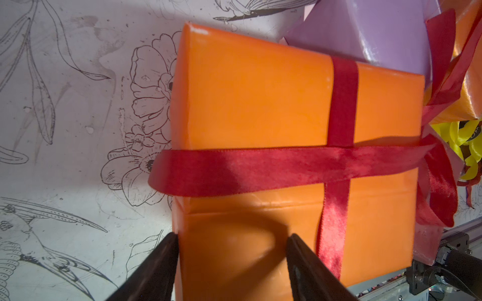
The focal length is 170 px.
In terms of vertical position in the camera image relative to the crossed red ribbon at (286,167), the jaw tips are further down.
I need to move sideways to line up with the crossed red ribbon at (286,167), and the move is 3 cm right.
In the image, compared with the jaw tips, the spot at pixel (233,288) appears lower.
